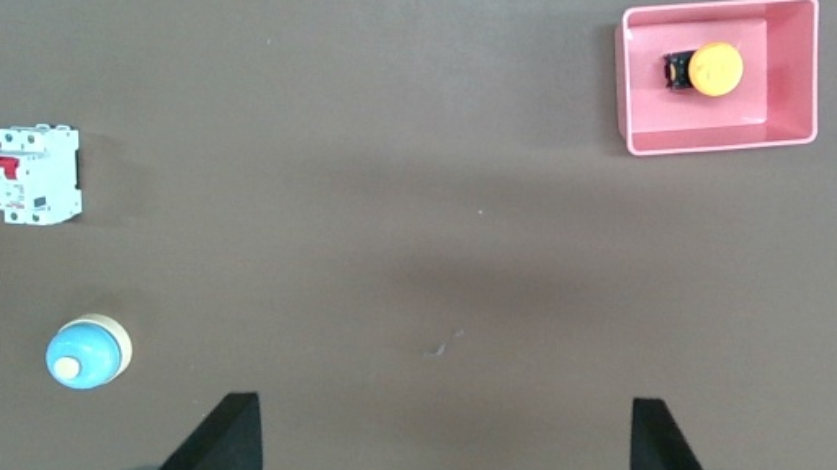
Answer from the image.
Compared with the fingertips, the button at pixel (717, 67) sits off to the side by 17.5 centimetres to the right.
From the hand's current position, the bin at pixel (718, 139) is to the right.
Measured along the approach axis, the fingertips are short of the bin at pixel (718, 139) by 34.7 centimetres.
The approach-axis offset between the TCP and the button at pixel (717, 67) is 30.3 centimetres.
For pointing at the button at pixel (717, 67), the required shift in the wrist image is up.
